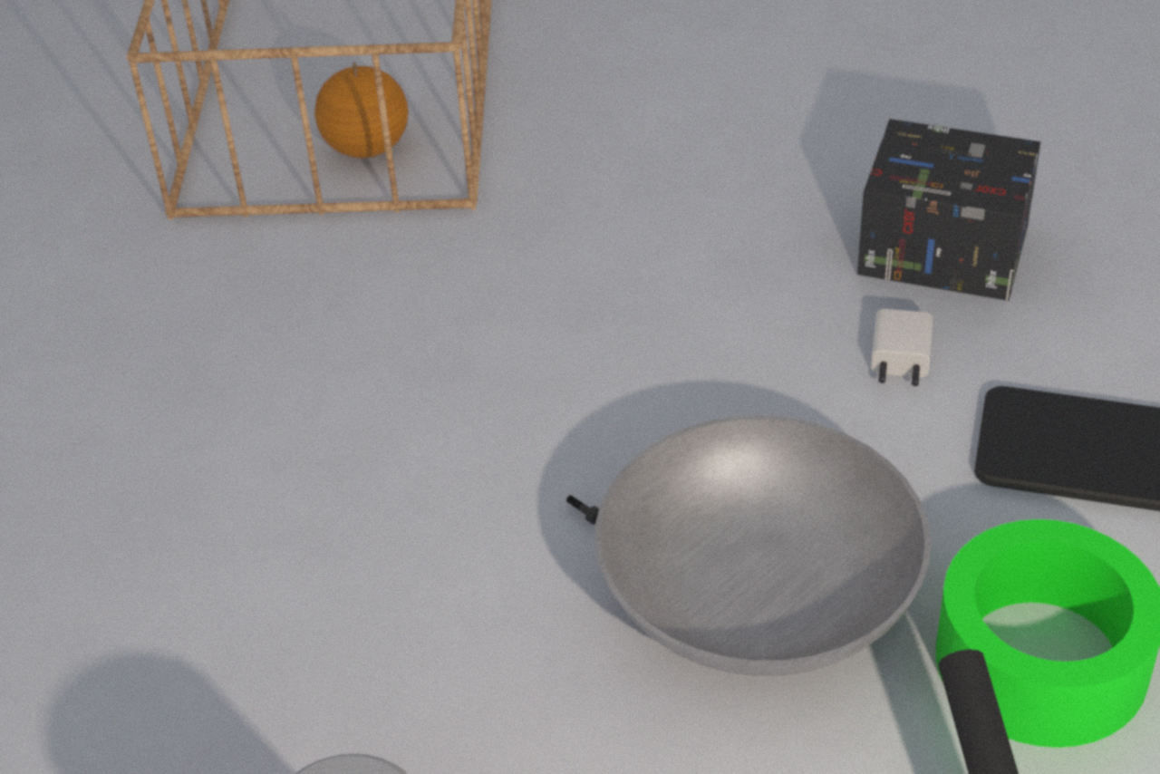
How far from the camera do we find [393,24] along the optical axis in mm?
1405

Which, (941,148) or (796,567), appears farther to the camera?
(941,148)

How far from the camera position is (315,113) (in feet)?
4.145

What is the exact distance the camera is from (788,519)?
3.346ft

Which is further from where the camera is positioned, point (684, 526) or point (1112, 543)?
point (684, 526)

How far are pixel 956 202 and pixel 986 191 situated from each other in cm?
2.1

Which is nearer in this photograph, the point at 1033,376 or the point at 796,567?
the point at 796,567

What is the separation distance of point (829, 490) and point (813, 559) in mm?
40

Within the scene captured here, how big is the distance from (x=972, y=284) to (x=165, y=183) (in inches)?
20.52

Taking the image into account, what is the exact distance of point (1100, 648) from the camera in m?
0.955

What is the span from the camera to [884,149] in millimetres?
1156

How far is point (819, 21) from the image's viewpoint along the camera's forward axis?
4.534ft

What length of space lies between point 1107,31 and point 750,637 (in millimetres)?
622

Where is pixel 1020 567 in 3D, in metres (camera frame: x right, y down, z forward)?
(0.225, 0.092, 0.958)

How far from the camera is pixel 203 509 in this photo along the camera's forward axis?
3.454 feet

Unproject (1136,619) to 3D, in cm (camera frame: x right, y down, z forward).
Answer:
(26.9, 11.2, 90.7)

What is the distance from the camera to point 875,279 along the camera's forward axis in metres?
1.170
